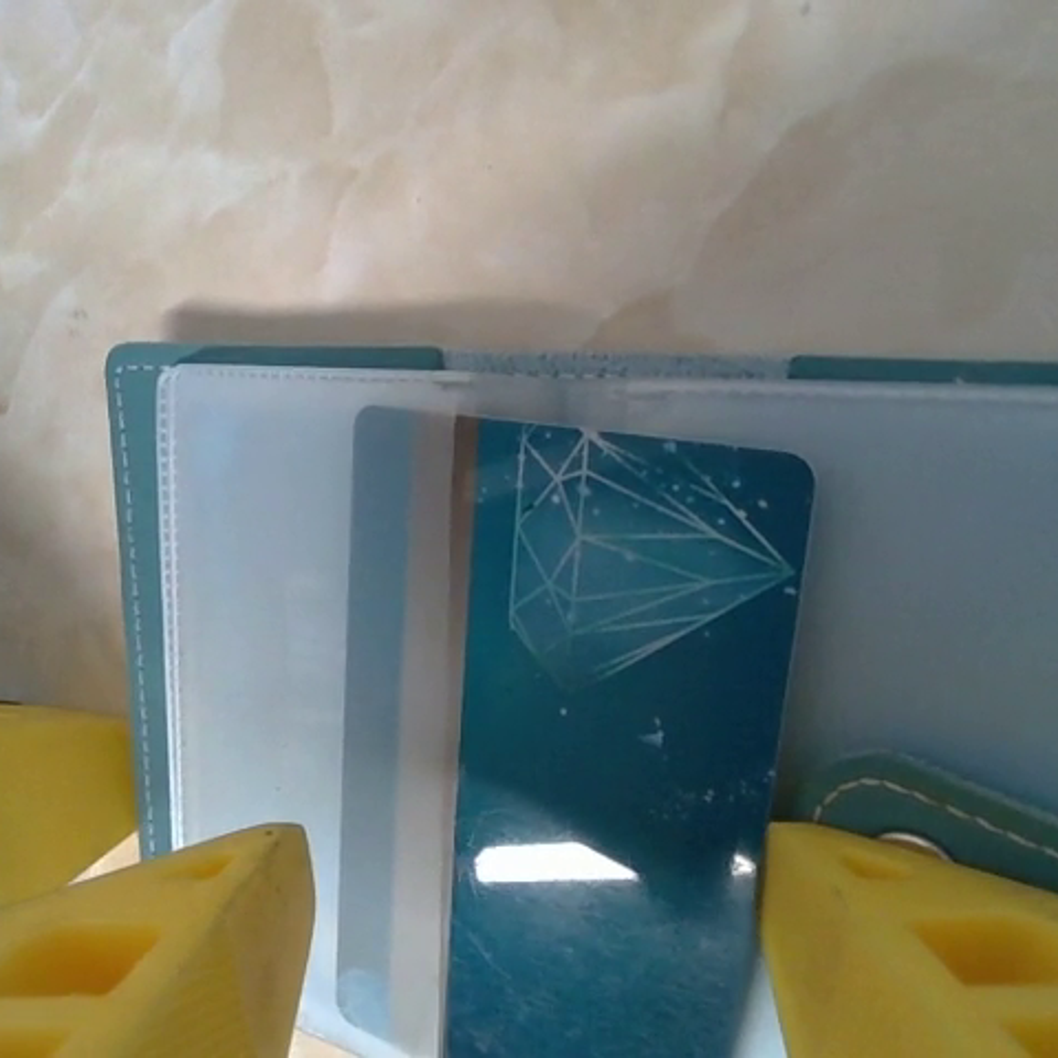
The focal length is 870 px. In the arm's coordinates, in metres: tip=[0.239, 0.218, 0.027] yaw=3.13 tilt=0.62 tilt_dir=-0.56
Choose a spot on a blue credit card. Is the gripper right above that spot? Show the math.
Blue credit card: pixel (631, 662)
Spot straight below the gripper: (559, 847)
Error right in the picture ≈ 0.008 m
Error up in the picture ≈ 0.023 m
Picture right, in the arm's axes = (cos(yaw), sin(yaw)) = (cos(3.13), sin(3.13)) = (-1.000, 0.012)
Picture up, in the arm's axes = (-sin(yaw), cos(yaw)) = (-0.012, -1.000)
Move = error right × picture right + error up × picture up = 0.008 × (-1.000, 0.012) + 0.023 × (-0.012, -1.000) = (-0.008, -0.023) m
Goal = tip + move = (0.239, 0.218) + (-0.008, -0.023) = (0.231, 0.195) m
Distance to move = √((-0.008)² + (-0.023)²) = 0.024 m
Lined up (within 0.02 m)? 0.024 ≥ 0.02, so no
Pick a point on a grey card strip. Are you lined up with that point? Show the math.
Grey card strip: pixel (400, 728)
Spot straight below the gripper: (559, 847)
Error right in the picture ≈ -0.025 m
Error up in the picture ≈ 0.009 m
Picture right, in the arm's axes = (cos(yaw), sin(yaw)) = (cos(3.13), sin(3.13)) = (-1.000, 0.012)
Picture up, in the arm's axes = (-sin(yaw), cos(yaw)) = (-0.012, -1.000)
Move = error right × picture right + error up × picture up = -0.025 × (-1.000, 0.012) + 0.009 × (-0.012, -1.000) = (0.025, -0.009) m
Goal = tip + move = (0.239, 0.218) + (0.025, -0.009) = (0.264, 0.209) m
Distance to move = √(0.025² + (-0.009)²) = 0.027 m
Lined up (within 0.02 m)? 0.027 ≥ 0.02, so no
